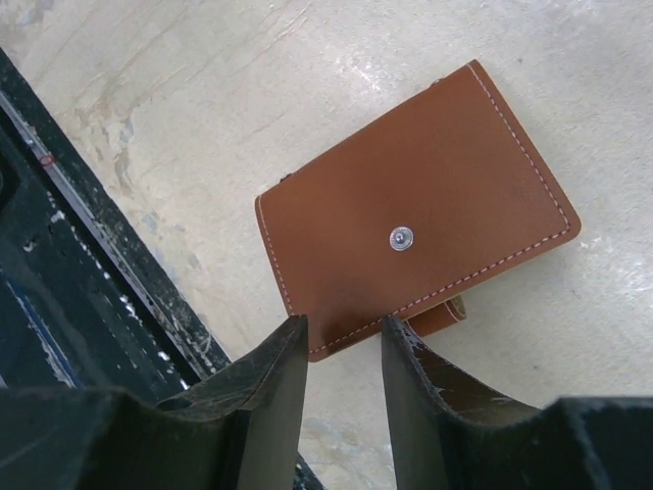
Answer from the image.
<question>In order to align with the brown leather card holder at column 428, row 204, should the arm translate left or right?</question>
<answer>right</answer>
<question>Along the approach direction, how far must the gripper still advance to reach the brown leather card holder (cm)? A rough figure will do.</question>
<answer>3</answer>
